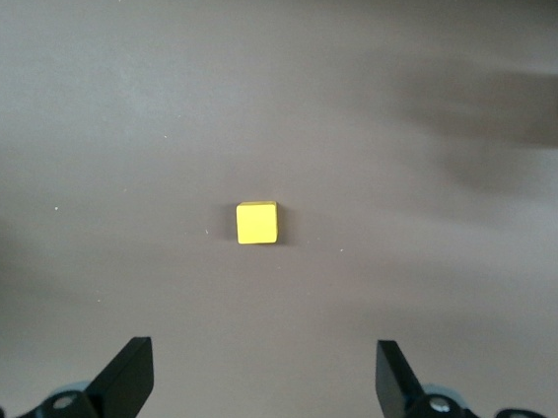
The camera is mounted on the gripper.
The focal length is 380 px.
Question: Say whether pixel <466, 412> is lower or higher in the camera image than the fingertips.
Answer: Pixel <466, 412> is lower in the camera image.

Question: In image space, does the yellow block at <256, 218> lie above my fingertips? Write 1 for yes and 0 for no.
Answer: 1.

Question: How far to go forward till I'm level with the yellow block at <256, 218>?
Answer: 32.7 centimetres from the fingertips.

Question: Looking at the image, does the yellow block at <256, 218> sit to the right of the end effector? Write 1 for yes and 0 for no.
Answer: 0

